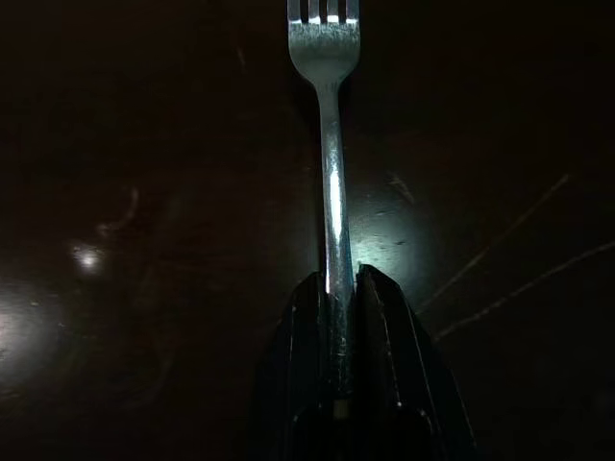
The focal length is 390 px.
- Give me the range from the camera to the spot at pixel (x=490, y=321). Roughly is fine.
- 106 millimeters
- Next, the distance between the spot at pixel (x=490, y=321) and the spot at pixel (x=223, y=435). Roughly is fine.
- 76 millimeters
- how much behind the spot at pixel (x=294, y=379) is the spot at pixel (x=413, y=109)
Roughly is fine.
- 53 millimeters
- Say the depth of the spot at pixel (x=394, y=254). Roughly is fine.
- 110 millimeters
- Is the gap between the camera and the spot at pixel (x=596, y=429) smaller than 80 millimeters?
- no
